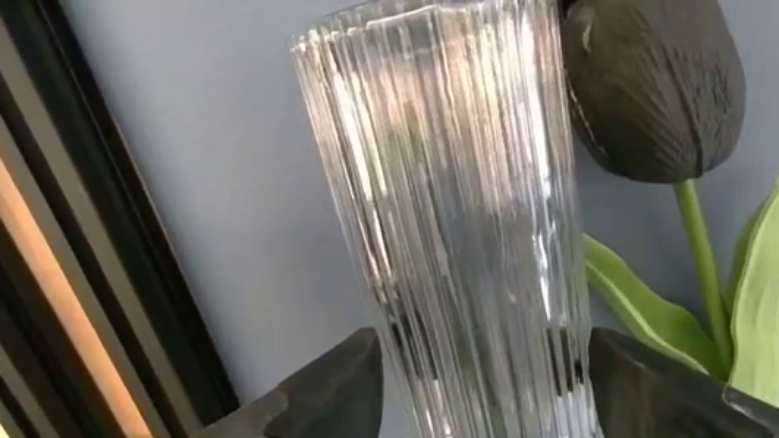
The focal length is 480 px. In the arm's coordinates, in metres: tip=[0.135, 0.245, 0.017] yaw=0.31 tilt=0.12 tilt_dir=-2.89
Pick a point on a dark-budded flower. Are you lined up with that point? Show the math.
Dark-budded flower: at (652, 56)
Going straight down, the gripper lands at: (487, 350)
Offset right in the image ≈ 0.027 m
Offset up in the image ≈ 0.062 m
Image right, in the arm's axes = (cos(yaw), sin(yaw)) = (cos(0.31), sin(0.31)) = (0.952, 0.305)
Image up, in the arm's axes = (-sin(yaw), cos(yaw)) = (-0.305, 0.952)
Move = offset right * image right + offset up * image up = 0.027 * (0.952, 0.305) + 0.062 * (-0.305, 0.952) = (0.007, 0.067) m
Goal = tip + move = (0.135, 0.245) + (0.007, 0.067) = (0.142, 0.312) m
Length of the move = sqrt(0.007^2 + 0.067^2) = 0.067 m
Lined up (within 0.02 m)? 0.067 >= 0.02, so no
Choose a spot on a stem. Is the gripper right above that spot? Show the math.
Stem: at (688, 199)
Going straight down, the gripper lands at: (487, 350)
Offset right in the image ≈ 0.043 m
Offset up in the image ≈ 0.033 m
Image right, in the arm's axes = (cos(yaw), sin(yaw)) = (cos(0.31), sin(0.31)) = (0.952, 0.305)
Image up, in the arm's axes = (-sin(yaw), cos(yaw)) = (-0.305, 0.952)
Move = offset right * image right + offset up * image up = 0.043 * (0.952, 0.305) + 0.033 * (-0.305, 0.952) = (0.031, 0.045) m
Goal = tip + move = (0.135, 0.245) + (0.031, 0.045) = (0.166, 0.290) m
Length of the move = sqrt(0.031^2 + 0.045^2) = 0.055 m
Lined up (within 0.02 m)? 0.055 >= 0.02, so no
